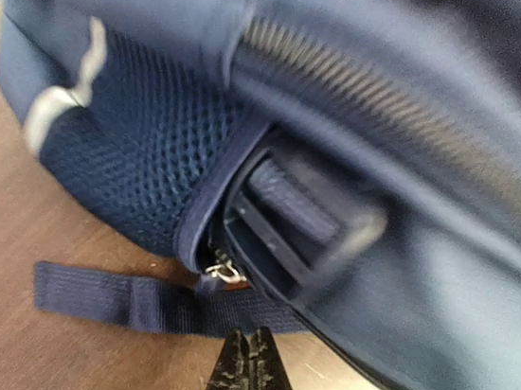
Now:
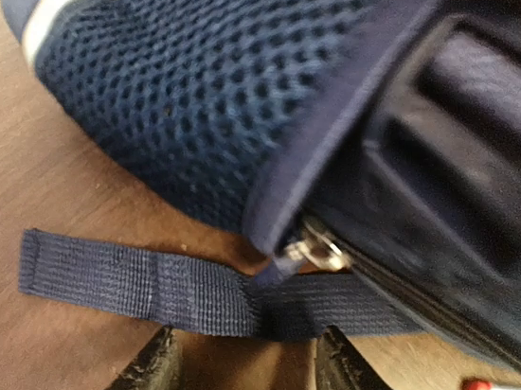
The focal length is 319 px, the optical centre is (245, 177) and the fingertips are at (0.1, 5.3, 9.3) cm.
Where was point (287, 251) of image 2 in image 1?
[208, 272]
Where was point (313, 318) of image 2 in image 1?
[251, 321]
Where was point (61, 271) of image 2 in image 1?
[64, 292]
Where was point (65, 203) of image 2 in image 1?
[63, 236]
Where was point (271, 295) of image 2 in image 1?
[217, 305]
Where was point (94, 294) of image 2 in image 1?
[89, 308]
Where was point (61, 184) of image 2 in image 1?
[58, 221]
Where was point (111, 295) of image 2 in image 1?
[101, 309]
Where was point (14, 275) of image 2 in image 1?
[29, 293]
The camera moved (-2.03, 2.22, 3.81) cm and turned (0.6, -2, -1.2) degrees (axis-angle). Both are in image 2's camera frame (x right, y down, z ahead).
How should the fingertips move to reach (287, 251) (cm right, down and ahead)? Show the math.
In image 1: (208, 272)
Lens distortion: small
Corrected for the turn = (208, 272) rotated by (-0.6, 2, 1.2) degrees = (217, 275)
Shift in x = 217 - 287 = -70 px
Pixels from centre = 217 - 245 = -28 px
Depth = (focal length * move right - pixels from centre * move ahead) / shift = (319 * (-2.03) - (-28) * 3.81) / (-70) = (-647.57 - (-106.68)) / (-70) = -540.89 / (-70) = 7.7 cm
Right of the camera = (x - centre x) * depth / focal length = (287 - 245) * 7.7 / 319 = 1.0 cm
Down from the camera = (y - centre y) * depth / focal length = (251 - 177) * 7.7 / 319 = 1.8 cm
From the fingertips = (right, down, depth) - fingertips = (1.0, 1.8, 7.7) - (0.1, 5.3, 9.3) = (0.9, -3.5, -1.6) cm
If I closed now, would that point be between the fingertips? no
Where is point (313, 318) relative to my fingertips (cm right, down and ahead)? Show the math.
In image 1: (251, 321)
Lens distortion: too large to triangulate
Depth: about 10.4 cm
Right of the camera: about 2.4 cm
Down from the camera: about 5.0 cm
From the fingertips = (right, down, depth) - fingertips = (2.4, 5.0, 10.4) - (0.1, 5.3, 9.3) = (2.3, -0.3, 1.1) cm
If I closed now, would that point be between the fingertips? maybe
